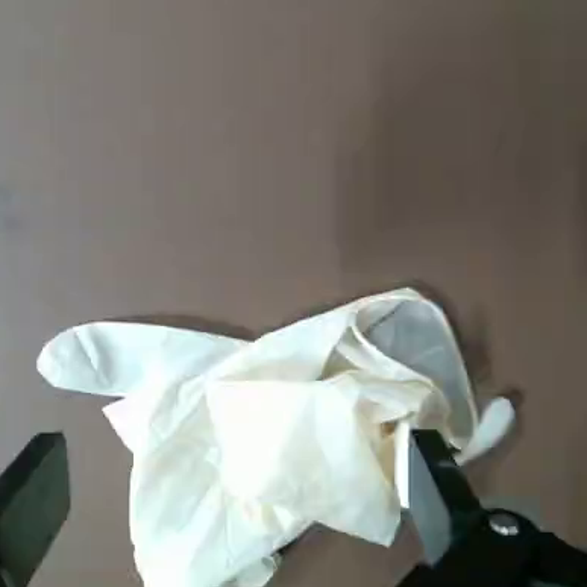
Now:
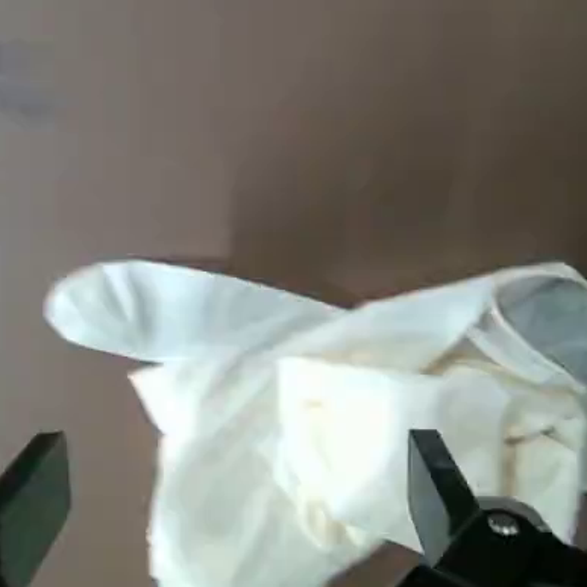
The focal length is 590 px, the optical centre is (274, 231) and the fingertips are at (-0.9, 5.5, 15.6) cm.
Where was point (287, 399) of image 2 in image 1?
[214, 413]
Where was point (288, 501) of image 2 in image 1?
[232, 496]
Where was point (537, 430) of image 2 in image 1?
[402, 415]
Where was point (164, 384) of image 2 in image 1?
[126, 412]
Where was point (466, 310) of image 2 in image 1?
[334, 332]
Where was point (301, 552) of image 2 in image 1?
[243, 537]
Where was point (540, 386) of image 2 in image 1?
[397, 381]
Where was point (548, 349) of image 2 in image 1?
[408, 354]
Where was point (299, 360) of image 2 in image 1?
[219, 382]
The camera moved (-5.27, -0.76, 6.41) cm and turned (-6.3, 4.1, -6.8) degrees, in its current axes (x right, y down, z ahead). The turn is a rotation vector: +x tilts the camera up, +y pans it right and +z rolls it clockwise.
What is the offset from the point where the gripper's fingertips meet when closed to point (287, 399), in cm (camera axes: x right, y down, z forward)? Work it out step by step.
Match in image 1: (214, 413)
Lens distortion: small
With the camera's turn undone = (214, 413) rotated by (6.3, -4.1, 6.8) degrees = (156, 335)
Disparity in x = 156 - 287 = -131 px
Pixels from centre = 156 - 274 = -118 px
Depth = (focal length * move right - pixels from centre * move ahead) / disparity = (590 * (-5.27) - (-118) * 6.41) / (-131) = (-3109.3 - (-756.38)) / (-131) = -2352.92 / (-131) = 18.0 cm
Right of the camera = (x - centre x) * depth / focal length = (287 - 274) * 18.0 / 590 = 0.4 cm
Down from the camera = (y - centre y) * depth / focal length = (399 - 231) * 18.0 / 590 = 5.1 cm
From the fingertips = (right, down, depth) - fingertips = (0.4, 5.1, 18.0) - (-0.9, 5.5, 15.6) = (1.3, -0.4, 2.4) cm
Between the fingers? no
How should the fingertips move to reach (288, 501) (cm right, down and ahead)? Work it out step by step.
Match in image 1: (232, 496)
Lens distortion: small
With the camera's turn undone = (232, 496) rotated by (6.3, -4.1, 6.8) degrees = (166, 415)
Disparity in x = 166 - 288 = -122 px
Pixels from centre = 166 - 274 = -108 px
Depth = (focal length * move right - pixels from centre * move ahead) / disparity = (590 * (-5.27) - (-108) * 6.41) / (-122) = (-3109.3 - (-692.28)) / (-122) = -2417.02 / (-122) = 19.8 cm
Right of the camera = (x - centre x) * depth / focal length = (288 - 274) * 19.8 / 590 = 0.5 cm
Down from the camera = (y - centre y) * depth / focal length = (501 - 231) * 19.8 / 590 = 9.1 cm
From the fingertips = (right, down, depth) - fingertips = (0.5, 9.1, 19.8) - (-0.9, 5.5, 15.6) = (1.4, 3.6, 4.2) cm
Between the fingers? no
